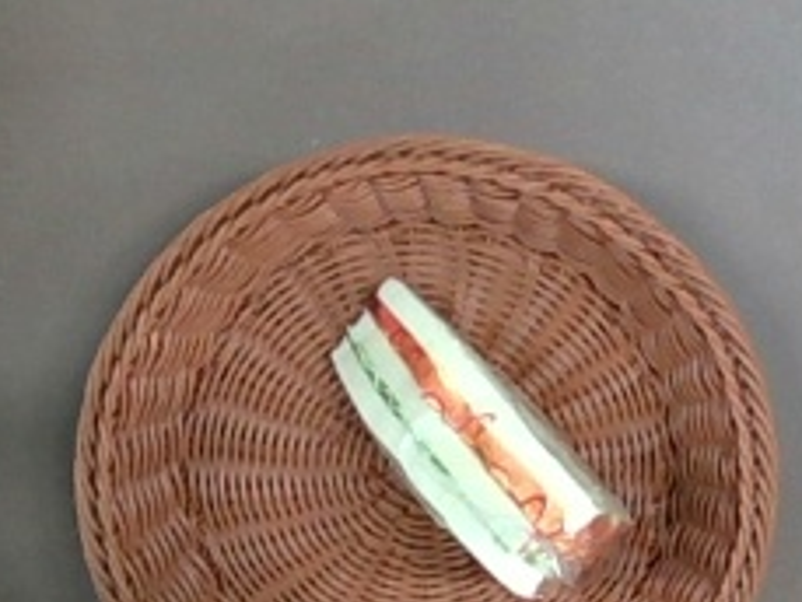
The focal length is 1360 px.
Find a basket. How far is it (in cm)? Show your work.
Location: (285, 589)
Opposite edges: (89, 398), (765, 554)
Size in the image = √((765 − 89)² + (554 − 398)²) = 694 px
True size ≈ 29.0 cm
Distance = focal length × true size / size in the image = 1360 × 29.0 / 694 = 56.8 cm
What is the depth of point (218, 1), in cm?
58.7
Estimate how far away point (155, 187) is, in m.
0.602
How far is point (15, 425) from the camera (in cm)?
62.3
